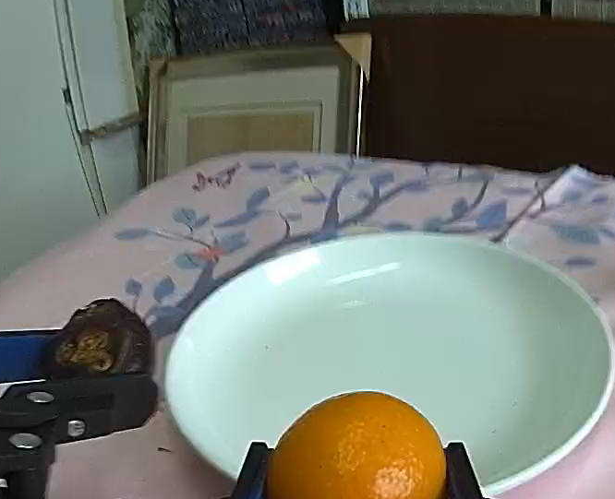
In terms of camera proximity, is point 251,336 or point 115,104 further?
point 115,104

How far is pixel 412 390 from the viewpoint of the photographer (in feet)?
1.03

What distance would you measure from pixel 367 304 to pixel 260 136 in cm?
102.8

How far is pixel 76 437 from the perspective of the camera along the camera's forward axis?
14.4 centimetres

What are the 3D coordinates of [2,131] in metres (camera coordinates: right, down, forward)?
(-0.759, -0.310, 1.254)

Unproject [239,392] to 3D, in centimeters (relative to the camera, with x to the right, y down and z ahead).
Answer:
(-4.1, 8.4, 33.0)

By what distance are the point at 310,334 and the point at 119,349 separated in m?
0.21

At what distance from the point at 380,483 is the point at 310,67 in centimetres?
125.4

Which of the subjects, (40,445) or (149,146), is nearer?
(40,445)

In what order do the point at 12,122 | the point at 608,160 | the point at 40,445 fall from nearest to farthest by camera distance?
the point at 40,445 → the point at 608,160 → the point at 12,122

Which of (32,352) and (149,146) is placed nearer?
(32,352)

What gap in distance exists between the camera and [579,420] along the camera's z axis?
239 millimetres

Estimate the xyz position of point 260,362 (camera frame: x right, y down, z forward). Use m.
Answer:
(-0.030, 0.071, 0.357)

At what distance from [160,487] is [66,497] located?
0.06m

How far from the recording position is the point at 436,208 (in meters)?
0.53

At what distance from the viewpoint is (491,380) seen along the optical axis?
1.020 ft

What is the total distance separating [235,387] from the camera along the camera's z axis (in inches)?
13.13

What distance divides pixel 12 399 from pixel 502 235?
42.3 cm

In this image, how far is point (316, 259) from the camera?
1.390 feet

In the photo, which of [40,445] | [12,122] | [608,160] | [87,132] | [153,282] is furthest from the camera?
[87,132]

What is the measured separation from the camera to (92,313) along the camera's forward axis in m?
0.19

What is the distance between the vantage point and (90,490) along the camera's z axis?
281 mm

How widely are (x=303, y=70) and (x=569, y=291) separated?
1.05 m
